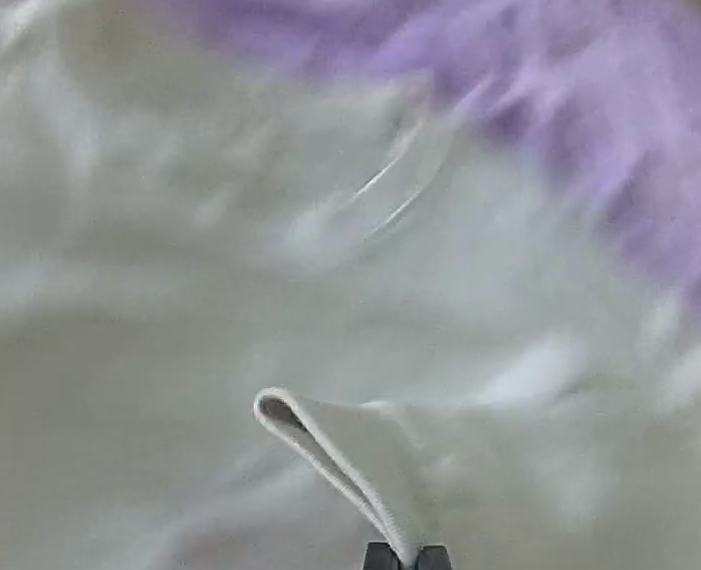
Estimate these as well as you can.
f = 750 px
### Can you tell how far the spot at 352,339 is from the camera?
Estimated at 0.279 metres.

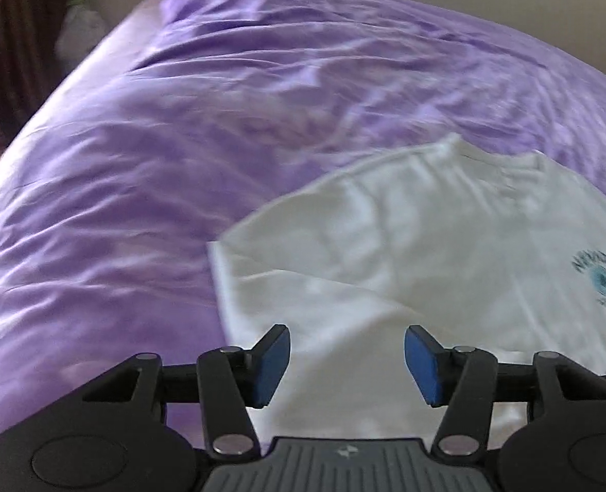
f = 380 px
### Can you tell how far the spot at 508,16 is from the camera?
Estimated at 1.479 metres.

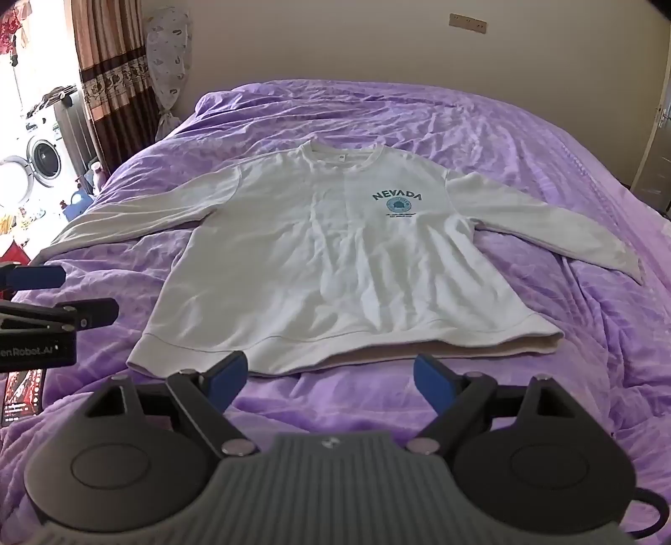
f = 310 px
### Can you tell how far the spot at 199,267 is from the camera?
Estimated at 0.426 metres.

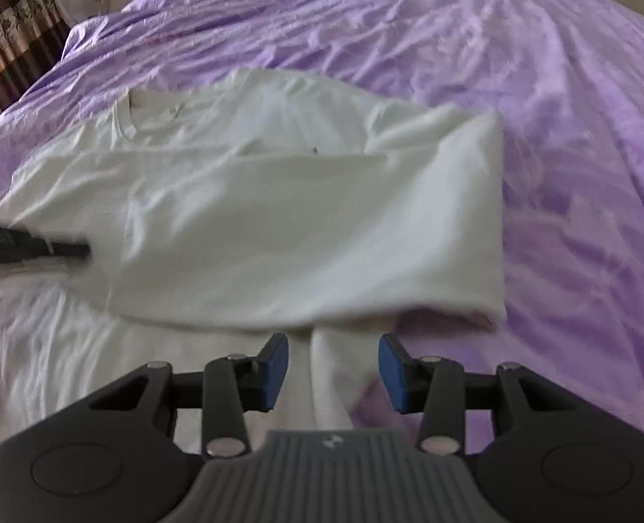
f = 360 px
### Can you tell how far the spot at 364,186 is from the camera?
Estimated at 0.284 metres.

